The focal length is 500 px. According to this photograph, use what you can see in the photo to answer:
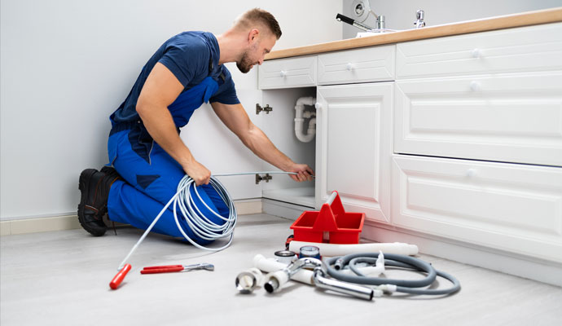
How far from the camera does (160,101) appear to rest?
2.12 m

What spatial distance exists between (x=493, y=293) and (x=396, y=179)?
0.69 meters

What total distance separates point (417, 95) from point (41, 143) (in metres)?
1.81

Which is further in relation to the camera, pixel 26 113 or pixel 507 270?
pixel 26 113

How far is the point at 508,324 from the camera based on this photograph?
138cm

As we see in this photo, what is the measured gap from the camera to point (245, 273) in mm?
1620

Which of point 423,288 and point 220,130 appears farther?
point 220,130

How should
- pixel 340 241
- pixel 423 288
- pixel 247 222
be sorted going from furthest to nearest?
pixel 247 222 > pixel 340 241 > pixel 423 288

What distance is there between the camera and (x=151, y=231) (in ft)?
8.21

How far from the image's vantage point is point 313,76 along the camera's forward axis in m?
2.64

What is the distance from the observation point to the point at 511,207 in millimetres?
1798

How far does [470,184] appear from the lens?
1925mm

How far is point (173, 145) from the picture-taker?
2.22 metres

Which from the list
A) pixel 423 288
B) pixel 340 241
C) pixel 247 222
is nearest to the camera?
pixel 423 288

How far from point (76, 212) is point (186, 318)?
4.69 ft

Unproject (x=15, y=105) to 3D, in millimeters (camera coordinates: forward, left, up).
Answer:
(2391, 1270, 275)

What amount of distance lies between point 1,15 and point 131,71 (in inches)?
25.4

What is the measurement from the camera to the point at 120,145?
2416 mm

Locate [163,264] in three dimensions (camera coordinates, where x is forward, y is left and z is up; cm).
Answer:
(196, 46, -40)

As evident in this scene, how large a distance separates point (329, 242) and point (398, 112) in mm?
643

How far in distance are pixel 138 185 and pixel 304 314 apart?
4.00 feet

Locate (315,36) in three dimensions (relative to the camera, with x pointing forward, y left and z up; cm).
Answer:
(349, -24, 89)
